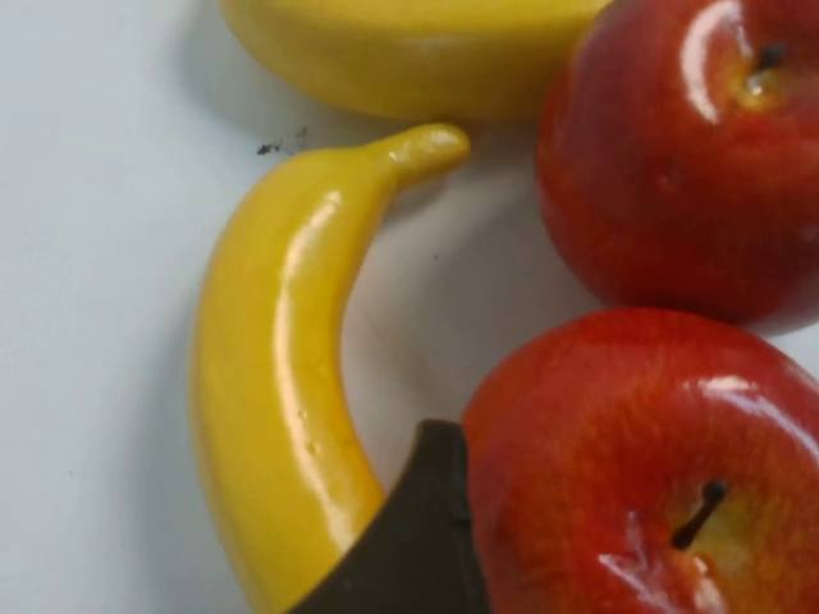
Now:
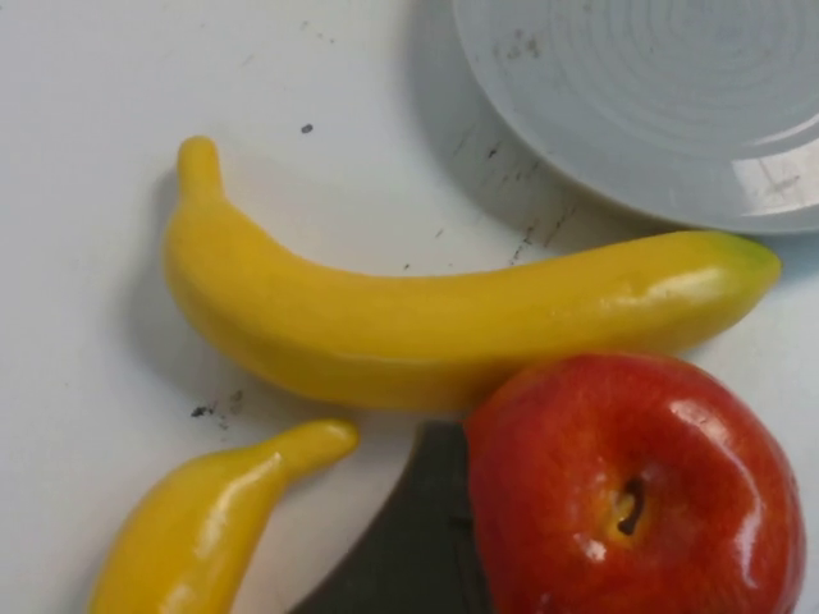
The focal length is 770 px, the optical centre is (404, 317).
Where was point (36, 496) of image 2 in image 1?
[103, 239]
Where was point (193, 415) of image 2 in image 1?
[259, 152]
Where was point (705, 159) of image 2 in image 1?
out of view
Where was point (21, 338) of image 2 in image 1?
[75, 92]
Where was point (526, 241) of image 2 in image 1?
out of view
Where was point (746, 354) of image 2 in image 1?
out of view
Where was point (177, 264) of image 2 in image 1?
out of view
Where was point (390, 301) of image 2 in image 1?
out of view
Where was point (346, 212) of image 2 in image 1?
out of view
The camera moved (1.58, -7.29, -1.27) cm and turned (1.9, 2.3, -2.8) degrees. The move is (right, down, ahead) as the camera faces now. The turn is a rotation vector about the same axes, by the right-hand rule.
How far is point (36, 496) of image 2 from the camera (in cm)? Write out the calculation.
Match in image 1: (103, 239)
Lens distortion: small
Without the rotation = (103, 239) rotated by (-1.9, -2.3, 2.8) degrees = (71, 248)
Disparity in y = 248 - 496 = -248 px
Pixels from centre = 248 - 317 = -69 px
Depth = (focal length × move down - pixels from centre × move ahead) / disparity = (770 × (-7.29) - (-69) × (-1.27)) / (-248) = (-5613.3 - 87.63) / (-248) = -5700.93 / (-248) = 23.0 cm
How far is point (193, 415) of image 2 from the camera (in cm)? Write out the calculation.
Match in image 1: (259, 152)
Lens distortion: small
Without the rotation = (259, 152) rotated by (-1.9, -2.3, 2.8) degrees = (235, 170)
Disparity in y = 170 - 415 = -245 px
Pixels from centre = 170 - 317 = -147 px
Depth = (focal length × move down - pixels from centre × move ahead) / disparity = (770 × (-7.29) - (-147) × (-1.27)) / (-245) = (-5613.3 - 186.69) / (-245) = -5799.99 / (-245) = 23.7 cm
